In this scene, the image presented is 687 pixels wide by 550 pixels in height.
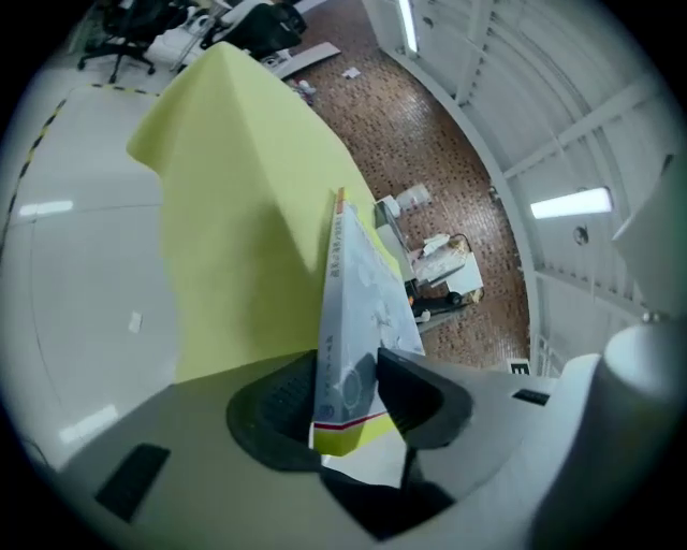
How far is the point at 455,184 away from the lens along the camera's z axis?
2.078m

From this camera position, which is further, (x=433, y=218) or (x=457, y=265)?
(x=433, y=218)

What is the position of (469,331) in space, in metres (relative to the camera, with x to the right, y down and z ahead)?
(2.292, 1.088, 2.489)

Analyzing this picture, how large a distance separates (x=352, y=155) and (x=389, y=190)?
946 mm

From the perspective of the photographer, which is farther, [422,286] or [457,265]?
[422,286]

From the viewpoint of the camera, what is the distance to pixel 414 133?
82.15 inches

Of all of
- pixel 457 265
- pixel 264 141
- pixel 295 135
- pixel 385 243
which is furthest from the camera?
pixel 457 265

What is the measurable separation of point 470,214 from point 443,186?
0.611m

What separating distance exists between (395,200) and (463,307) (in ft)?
6.261

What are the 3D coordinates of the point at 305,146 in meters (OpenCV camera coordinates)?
(-0.062, -0.193, 0.207)

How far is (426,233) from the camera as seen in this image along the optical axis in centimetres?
241.2

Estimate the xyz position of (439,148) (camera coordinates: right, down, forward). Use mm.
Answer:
(1507, -2004, 2020)

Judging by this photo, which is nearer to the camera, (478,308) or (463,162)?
(463,162)

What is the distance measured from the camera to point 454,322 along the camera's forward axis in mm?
2564

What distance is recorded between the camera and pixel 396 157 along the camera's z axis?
228.8 centimetres

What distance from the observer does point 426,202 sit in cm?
215.9

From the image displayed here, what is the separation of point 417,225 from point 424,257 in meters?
0.609

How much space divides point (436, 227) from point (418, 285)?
100.4 cm

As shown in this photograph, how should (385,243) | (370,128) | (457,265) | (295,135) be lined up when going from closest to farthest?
1. (295,135)
2. (385,243)
3. (457,265)
4. (370,128)

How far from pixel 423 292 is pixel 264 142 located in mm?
2894

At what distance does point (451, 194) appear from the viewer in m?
2.141

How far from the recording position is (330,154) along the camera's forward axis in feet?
1.007

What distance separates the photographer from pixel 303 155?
191 millimetres
